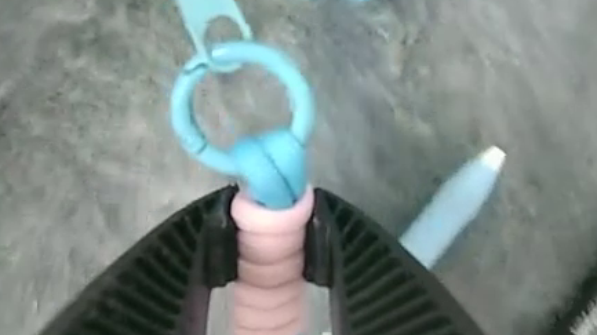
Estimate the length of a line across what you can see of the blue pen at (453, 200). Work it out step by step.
Actual size ≈ 1.3 cm
Edges: (439, 188), (475, 218)
Apparent size = √((475 − 439)² + (218 − 188)²) = 47 px
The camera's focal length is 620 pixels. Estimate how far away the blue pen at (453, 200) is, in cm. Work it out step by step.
Depth = focal length × actual size / apparent size = 620 × 1.3 / 47 = 17.1 cm
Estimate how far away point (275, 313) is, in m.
0.13
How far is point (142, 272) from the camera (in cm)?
10.3
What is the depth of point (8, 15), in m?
0.16
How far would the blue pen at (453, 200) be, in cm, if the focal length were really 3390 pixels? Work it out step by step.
Depth = focal length × actual size / apparent size = 3390 × 1.3 / 47 = 93.8 cm
